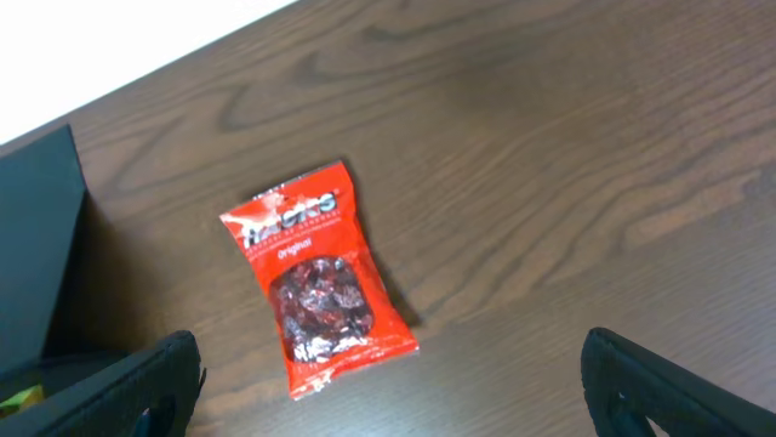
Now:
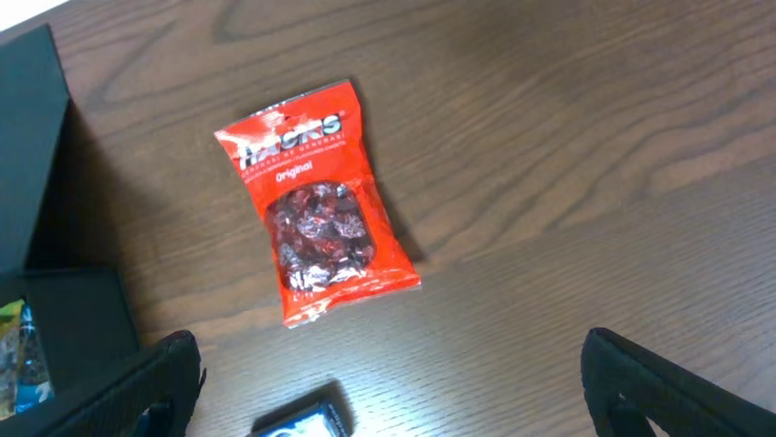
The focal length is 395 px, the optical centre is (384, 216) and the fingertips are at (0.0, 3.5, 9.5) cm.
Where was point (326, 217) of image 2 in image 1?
[326, 289]
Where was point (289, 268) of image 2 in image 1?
[293, 341]
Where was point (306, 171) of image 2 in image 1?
[305, 248]
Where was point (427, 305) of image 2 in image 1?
[427, 368]
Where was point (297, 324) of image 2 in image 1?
[303, 395]
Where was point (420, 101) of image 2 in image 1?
[407, 175]
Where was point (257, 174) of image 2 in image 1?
[260, 252]
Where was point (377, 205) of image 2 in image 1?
[373, 275]
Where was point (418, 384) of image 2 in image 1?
out of view
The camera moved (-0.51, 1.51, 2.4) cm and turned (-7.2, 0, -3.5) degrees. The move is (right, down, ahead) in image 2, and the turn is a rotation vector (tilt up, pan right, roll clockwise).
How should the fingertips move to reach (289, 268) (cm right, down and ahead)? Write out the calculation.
In image 1: (293, 341)
Lens distortion: small
Without the rotation = (293, 341) rotated by (7.2, 0, 3.5) degrees = (290, 283)
Shift in y = 283 - 268 = 15 px
Pixels from centre = 283 - 216 = 67 px
Depth = (focal length * move down - pixels from centre * move ahead) / shift = (395 * 1.51 - 67 * 2.4) / 15 = (596.45 - 160.8) / 15 = 435.65 / 15 = 29.0 cm
Right of the camera = (x - centre x) * depth / focal length = (289 - 384) * 29.0 / 395 = -7.0 cm
Down from the camera = (y - centre y) * depth / focal length = (268 - 216) * 29.0 / 395 = 3.8 cm
Offset = (right, down, depth) - fingertips = (-7.0, 3.8, 29.0) - (0.0, 3.5, 9.5) = (-7.0, 0.3, 19.5) cm
If I closed now, would that point be between the fingertips? no
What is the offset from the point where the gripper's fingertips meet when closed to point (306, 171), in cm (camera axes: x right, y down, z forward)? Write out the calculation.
In image 1: (305, 248)
Lens distortion: small
Without the rotation = (305, 248) rotated by (7.2, 0, 3.5) degrees = (305, 193)
Shift in y = 193 - 171 = 22 px
Pixels from centre = 193 - 216 = -23 px
Depth = (focal length * move down - pixels from centre * move ahead) / shift = (395 * 1.51 - (-23) * 2.4) / 22 = (596.45 - (-55.2)) / 22 = 651.65 / 22 = 29.6 cm
Right of the camera = (x - centre x) * depth / focal length = (306 - 384) * 29.6 / 395 = -5.8 cm
Down from the camera = (y - centre y) * depth / focal length = (171 - 216) * 29.6 / 395 = -3.4 cm
Offset = (right, down, depth) - fingertips = (-5.8, -3.4, 29.6) - (0.0, 3.5, 9.5) = (-5.8, -6.9, 20.1) cm
If I closed now, would that point be between the fingertips? no
